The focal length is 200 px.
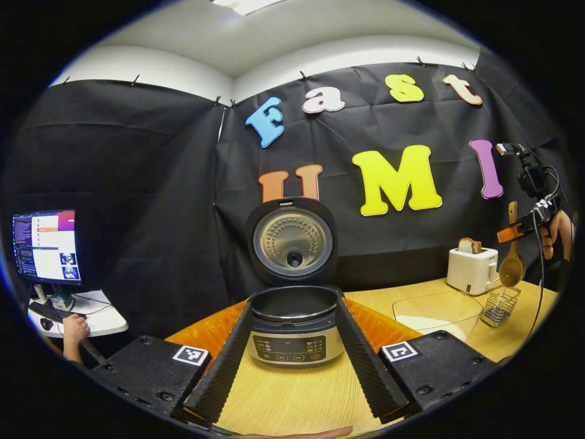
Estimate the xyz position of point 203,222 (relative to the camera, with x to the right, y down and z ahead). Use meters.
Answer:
(-0.470, 0.019, 0.940)

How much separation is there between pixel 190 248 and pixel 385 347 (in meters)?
0.979

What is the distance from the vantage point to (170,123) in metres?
0.825

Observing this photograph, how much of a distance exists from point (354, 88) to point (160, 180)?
1.118 meters

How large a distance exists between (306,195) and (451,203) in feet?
2.074

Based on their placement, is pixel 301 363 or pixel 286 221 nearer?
pixel 301 363

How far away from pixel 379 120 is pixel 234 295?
122.8 centimetres

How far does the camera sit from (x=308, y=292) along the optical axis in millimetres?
430

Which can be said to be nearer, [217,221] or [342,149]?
[342,149]

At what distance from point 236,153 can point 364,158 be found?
27.74 inches

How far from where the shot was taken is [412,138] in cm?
62.5

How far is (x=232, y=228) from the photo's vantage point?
0.968m

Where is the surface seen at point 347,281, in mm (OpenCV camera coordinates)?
(238, 307, 772)

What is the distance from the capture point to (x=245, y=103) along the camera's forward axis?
105.0cm

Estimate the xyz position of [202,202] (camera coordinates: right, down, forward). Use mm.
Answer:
(-485, -102, 951)

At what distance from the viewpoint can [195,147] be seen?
0.952 meters

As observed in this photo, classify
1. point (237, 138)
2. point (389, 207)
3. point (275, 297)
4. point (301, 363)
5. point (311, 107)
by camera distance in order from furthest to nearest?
point (237, 138)
point (311, 107)
point (389, 207)
point (275, 297)
point (301, 363)

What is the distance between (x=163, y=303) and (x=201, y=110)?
1.309 metres

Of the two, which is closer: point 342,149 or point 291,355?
point 291,355

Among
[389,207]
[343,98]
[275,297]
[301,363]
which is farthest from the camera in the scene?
[343,98]

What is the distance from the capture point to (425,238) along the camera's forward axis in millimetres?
628

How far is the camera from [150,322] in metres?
0.613

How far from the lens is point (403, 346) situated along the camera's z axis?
6.1cm
